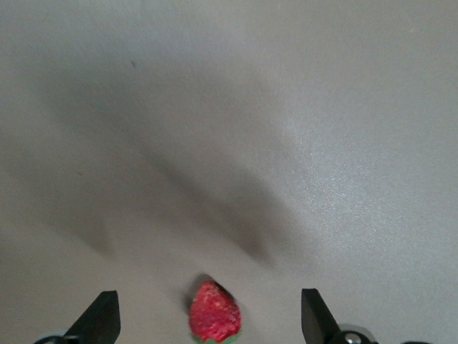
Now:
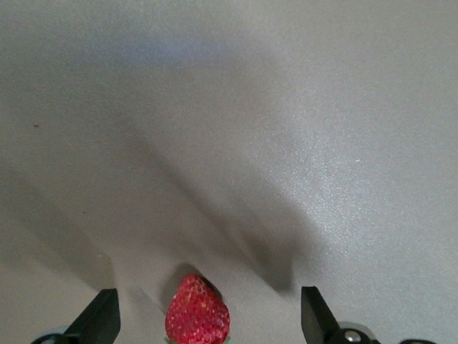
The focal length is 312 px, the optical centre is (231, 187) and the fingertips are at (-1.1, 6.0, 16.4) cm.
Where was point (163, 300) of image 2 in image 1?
[184, 301]
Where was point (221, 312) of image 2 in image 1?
[232, 309]
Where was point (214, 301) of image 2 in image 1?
[227, 301]
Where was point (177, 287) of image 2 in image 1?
[195, 291]
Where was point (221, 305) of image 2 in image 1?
[232, 304]
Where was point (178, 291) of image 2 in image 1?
[197, 295]
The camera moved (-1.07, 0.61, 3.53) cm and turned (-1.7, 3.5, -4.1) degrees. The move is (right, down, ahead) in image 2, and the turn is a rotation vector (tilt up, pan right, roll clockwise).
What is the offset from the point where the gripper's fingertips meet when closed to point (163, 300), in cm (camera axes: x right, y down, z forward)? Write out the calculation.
In image 1: (184, 301)
Lens distortion: small, but the point shifts too little to triangulate reliably
Depth: about 16.0 cm
Right of the camera = (x - centre x) * depth / focal length = (163 - 231) * 16.0 / 312 = -3.5 cm
Down from the camera = (y - centre y) * depth / focal length = (300 - 187) * 16.0 / 312 = 5.8 cm
From the fingertips = (right, down, depth) - fingertips = (-3.5, 5.8, 16.0) - (-1.1, 6.0, 16.4) = (-2.4, -0.2, -0.4) cm
Between the fingers? maybe
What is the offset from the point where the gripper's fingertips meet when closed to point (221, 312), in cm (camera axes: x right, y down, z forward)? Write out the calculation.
In image 1: (232, 309)
Lens distortion: small
With the camera's turn undone = (232, 309) rotated by (1.7, -3.5, 4.1) degrees = (205, 298)
Disparity in x = 205 - 221 = -16 px
Pixels from centre = 205 - 231 = -26 px
Depth = (focal length * move right - pixels from centre * move ahead) / disparity = (312 * (-1.07) - (-26) * 3.53) / (-16) = (-333.84 - (-91.78)) / (-16) = -242.06 / (-16) = 15.1 cm
Right of the camera = (x - centre x) * depth / focal length = (221 - 231) * 15.1 / 312 = -0.5 cm
Down from the camera = (y - centre y) * depth / focal length = (312 - 187) * 15.1 / 312 = 6.0 cm
From the fingertips = (right, down, depth) - fingertips = (-0.5, 6.0, 15.1) - (-1.1, 6.0, 16.4) = (0.6, 0.0, -1.3) cm
Between the fingers? yes
